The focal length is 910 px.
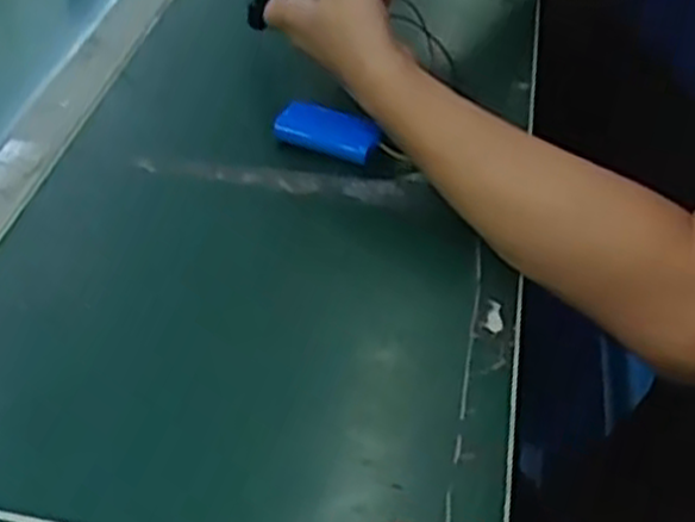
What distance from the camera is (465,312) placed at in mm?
497

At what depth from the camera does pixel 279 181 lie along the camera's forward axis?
57.3 centimetres

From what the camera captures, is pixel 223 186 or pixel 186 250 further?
pixel 223 186

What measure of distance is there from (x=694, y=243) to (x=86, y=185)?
0.354 meters

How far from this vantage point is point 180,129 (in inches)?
24.37

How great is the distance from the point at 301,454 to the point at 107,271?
15.7 centimetres

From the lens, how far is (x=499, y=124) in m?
0.527

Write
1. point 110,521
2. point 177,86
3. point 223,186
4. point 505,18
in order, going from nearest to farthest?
1. point 110,521
2. point 223,186
3. point 177,86
4. point 505,18

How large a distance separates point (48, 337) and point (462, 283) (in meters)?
0.225

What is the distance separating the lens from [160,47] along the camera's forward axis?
0.688 metres

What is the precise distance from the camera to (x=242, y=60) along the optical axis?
0.679 meters

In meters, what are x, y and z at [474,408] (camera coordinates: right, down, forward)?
(0.062, 0.072, 0.451)

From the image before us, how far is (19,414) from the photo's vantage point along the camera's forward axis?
0.430 meters

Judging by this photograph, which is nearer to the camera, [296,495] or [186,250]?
[296,495]

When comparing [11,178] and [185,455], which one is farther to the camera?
[11,178]

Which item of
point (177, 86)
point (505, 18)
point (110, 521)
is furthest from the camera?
point (505, 18)

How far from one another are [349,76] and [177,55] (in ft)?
0.602

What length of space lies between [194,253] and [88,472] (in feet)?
0.476

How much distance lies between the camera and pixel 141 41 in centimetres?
70.2

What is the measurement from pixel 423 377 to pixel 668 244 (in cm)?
14.5

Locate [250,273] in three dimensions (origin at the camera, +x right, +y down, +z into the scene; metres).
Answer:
(-0.053, 0.007, 0.495)

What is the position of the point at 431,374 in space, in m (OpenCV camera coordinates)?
(0.042, 0.058, 0.464)

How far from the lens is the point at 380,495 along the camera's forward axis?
41.2 centimetres
